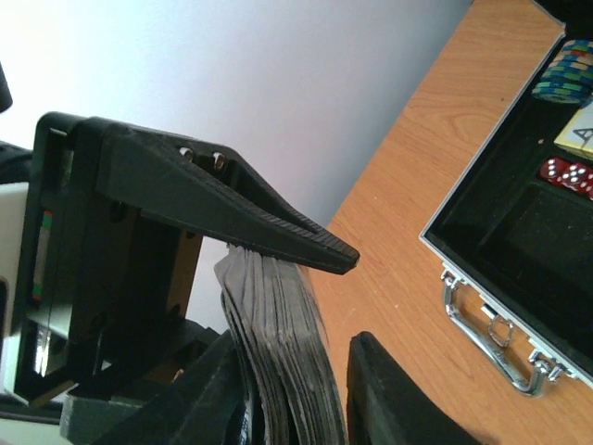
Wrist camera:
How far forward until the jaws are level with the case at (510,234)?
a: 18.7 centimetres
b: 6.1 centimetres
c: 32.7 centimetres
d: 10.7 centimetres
a
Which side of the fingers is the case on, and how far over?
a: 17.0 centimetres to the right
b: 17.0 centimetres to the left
a
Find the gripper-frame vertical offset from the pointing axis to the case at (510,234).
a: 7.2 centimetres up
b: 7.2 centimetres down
b
